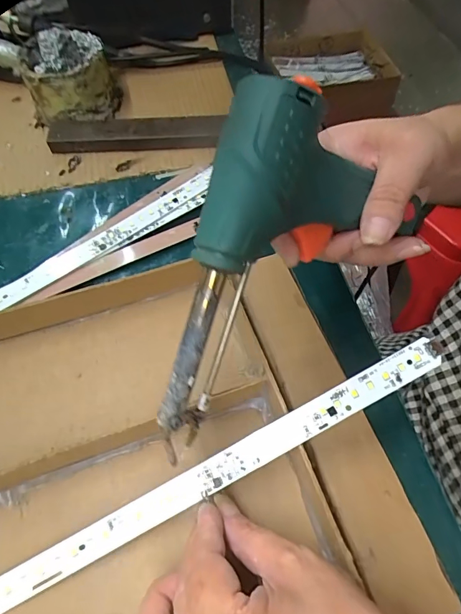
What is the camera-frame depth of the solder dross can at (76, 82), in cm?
40.3
